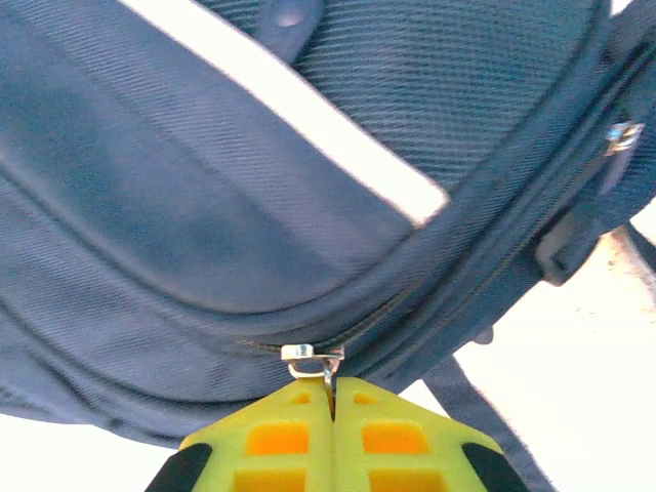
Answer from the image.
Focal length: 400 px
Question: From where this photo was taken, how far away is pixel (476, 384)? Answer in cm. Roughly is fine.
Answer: The depth of pixel (476, 384) is 23 centimeters.

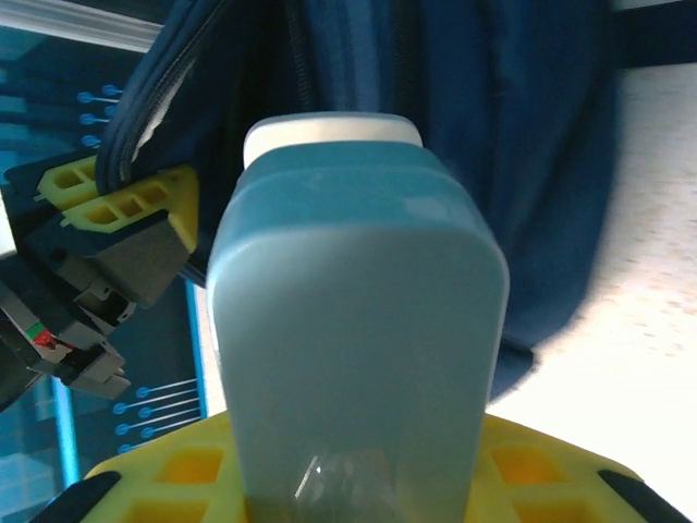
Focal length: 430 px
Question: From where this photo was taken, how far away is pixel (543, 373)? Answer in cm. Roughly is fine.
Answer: The depth of pixel (543, 373) is 24 centimeters.

